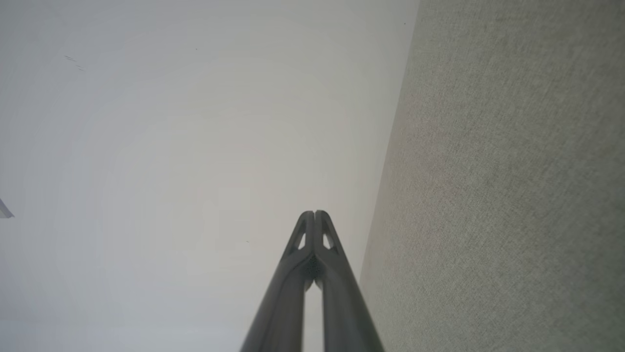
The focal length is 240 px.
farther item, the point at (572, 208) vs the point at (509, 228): the point at (509, 228)
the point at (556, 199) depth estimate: 12.6 centimeters
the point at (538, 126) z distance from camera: 13.5 centimeters
